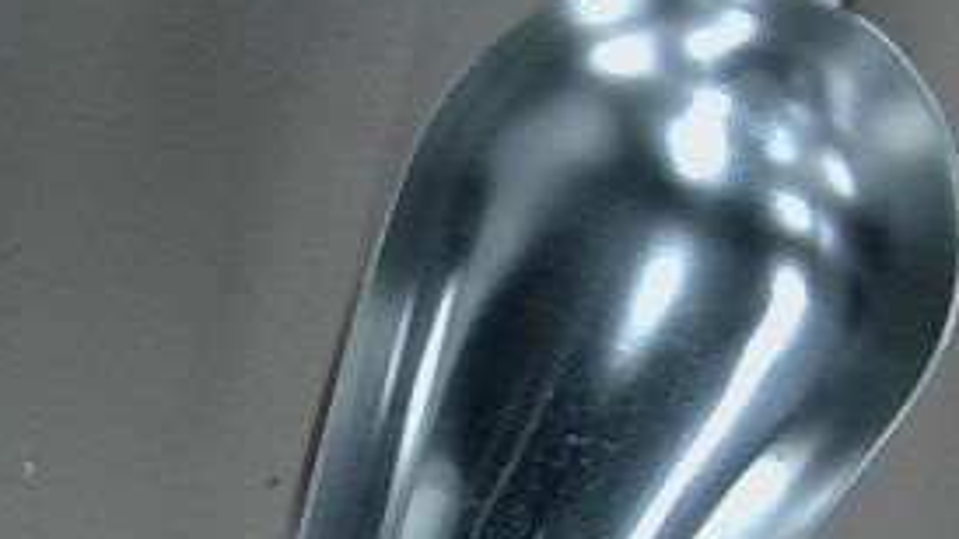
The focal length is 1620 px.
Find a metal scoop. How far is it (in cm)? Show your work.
Pixel: (663, 288)
Opposite edges: (461, 85), (946, 328)
Apparent size = sqrt((946 - 461)^2 + (328 - 85)^2) = 542 px
Actual size ≈ 9.2 cm
Depth = focal length * actual size / apparent size = 1620 * 9.2 / 542 = 27.5 cm
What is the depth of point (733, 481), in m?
0.285
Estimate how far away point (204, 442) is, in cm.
30.4
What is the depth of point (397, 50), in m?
0.304
